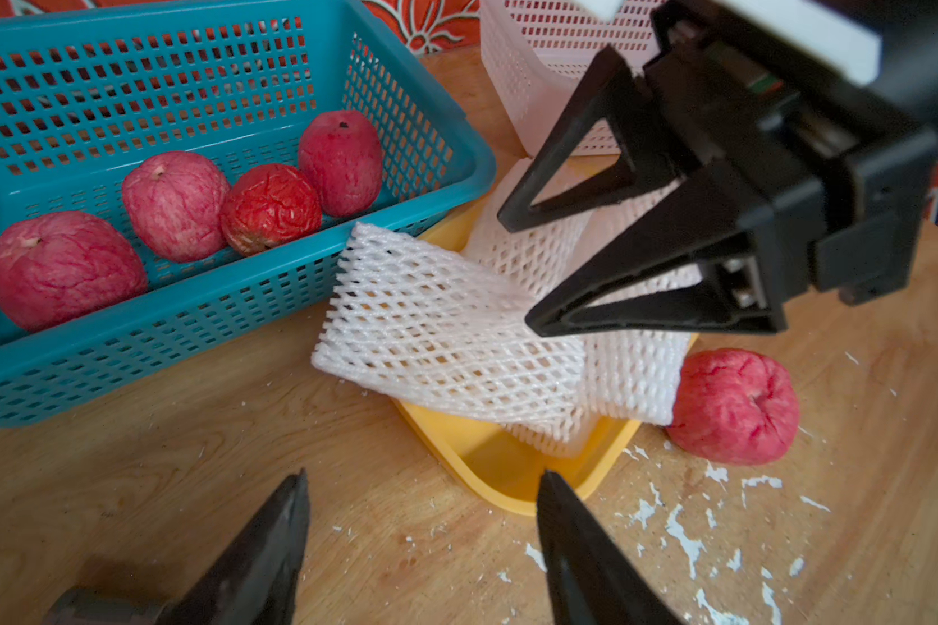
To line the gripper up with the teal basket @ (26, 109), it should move 0.292 metres left and 0.066 metres up.
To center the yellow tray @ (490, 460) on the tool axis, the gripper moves 0.042 metres right and 0.118 metres down.
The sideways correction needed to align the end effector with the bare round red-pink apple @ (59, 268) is 0.200 metres left.
